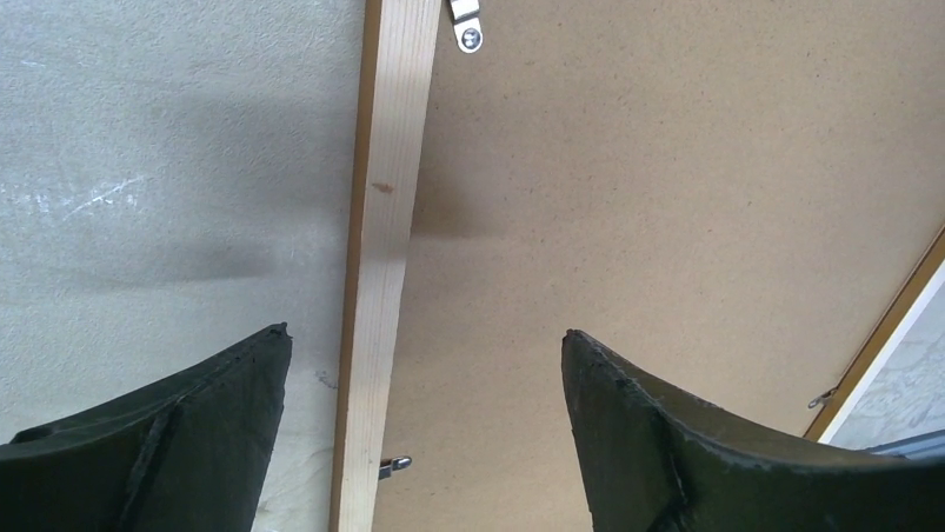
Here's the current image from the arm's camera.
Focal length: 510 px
* **distance, fingertips to the pale rail located at <388, 203> (centimetres):** 4
